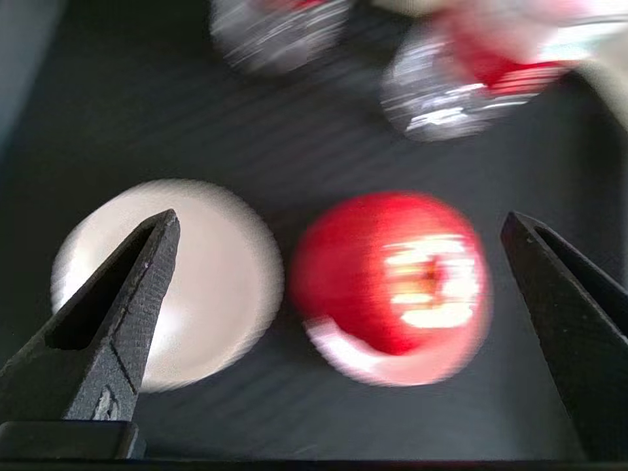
Prompt: How far from the camera would you say pixel (598, 184) is? In meters, please.
Response: 0.303 m.

Prompt: Camera distance of pixel (16, 54)? In meters, please.
Response: 0.237 m.

Prompt: Depth reading at pixel (83, 261)? In meters, please.
Response: 0.220 m.

Prompt: Depth of pixel (131, 73) from the viewer? In meters, please.
Response: 0.257 m.

Prompt: Pixel (492, 23) — depth? In meters, please.
Response: 0.191 m.

